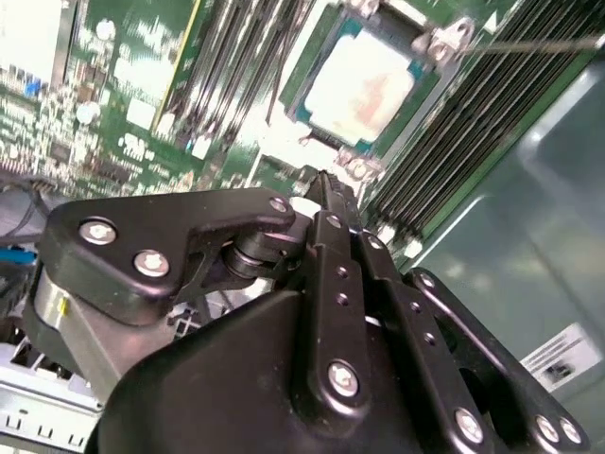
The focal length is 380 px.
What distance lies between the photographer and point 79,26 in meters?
0.179

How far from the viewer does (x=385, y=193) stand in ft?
0.720

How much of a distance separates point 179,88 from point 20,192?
0.142 meters

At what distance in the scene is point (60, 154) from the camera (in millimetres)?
217

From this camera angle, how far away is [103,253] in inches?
2.71

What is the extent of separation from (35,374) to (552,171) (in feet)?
0.965

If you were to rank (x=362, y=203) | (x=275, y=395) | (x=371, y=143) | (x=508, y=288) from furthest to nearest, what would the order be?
(x=362, y=203), (x=371, y=143), (x=508, y=288), (x=275, y=395)

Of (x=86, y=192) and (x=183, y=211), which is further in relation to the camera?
(x=86, y=192)

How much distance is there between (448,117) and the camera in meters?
0.196

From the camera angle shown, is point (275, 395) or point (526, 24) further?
point (526, 24)

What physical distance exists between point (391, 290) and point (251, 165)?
139 mm

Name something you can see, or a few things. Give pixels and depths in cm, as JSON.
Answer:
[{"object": "cpu", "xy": [364, 81], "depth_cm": 18.1}]

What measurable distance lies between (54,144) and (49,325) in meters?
0.177

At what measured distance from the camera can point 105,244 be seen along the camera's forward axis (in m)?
0.071

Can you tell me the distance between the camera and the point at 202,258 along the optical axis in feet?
0.334

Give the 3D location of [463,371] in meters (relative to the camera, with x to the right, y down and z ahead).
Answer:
(0.046, 0.041, 0.105)

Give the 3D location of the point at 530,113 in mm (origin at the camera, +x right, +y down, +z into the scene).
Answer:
(120, -57, 194)

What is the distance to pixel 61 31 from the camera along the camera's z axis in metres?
0.175
